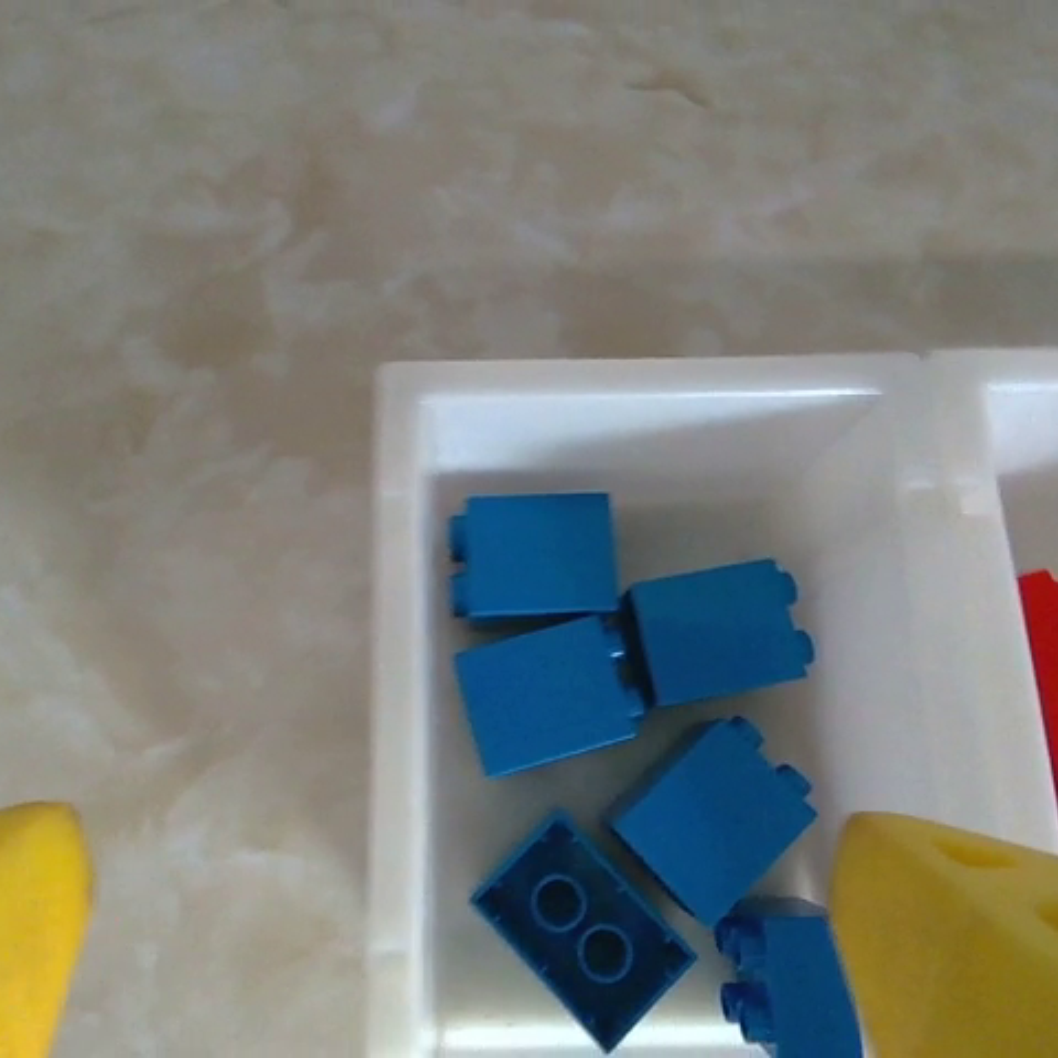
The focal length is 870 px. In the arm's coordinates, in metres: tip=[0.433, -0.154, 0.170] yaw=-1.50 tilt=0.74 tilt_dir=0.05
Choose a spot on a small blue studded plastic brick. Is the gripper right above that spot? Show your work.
Small blue studded plastic brick: pixel (534, 552)
Spot straight below the gripper: (449, 817)
Gap right in the image: about 0.022 m
Gap up in the image: about 0.067 m
Image right, in the arm's axes = (cos(yaw), sin(yaw)) = (cos(-1.50), sin(-1.50)) = (0.071, -0.997)
Image up, in the arm's axes = (-sin(yaw), cos(yaw)) = (0.997, 0.071)
Move = gap right * image right + gap up * image up = 0.022 * (0.071, -0.997) + 0.067 * (0.997, 0.071) = (0.068, -0.017) m
New position = tip + move = (0.433, -0.154) + (0.068, -0.017) = (0.501, -0.171) m
Distance to move = sqrt(0.068^2 + (-0.017)^2) = 0.070 m
Lined up (within 0.02 m)? 0.070 >= 0.02, so no
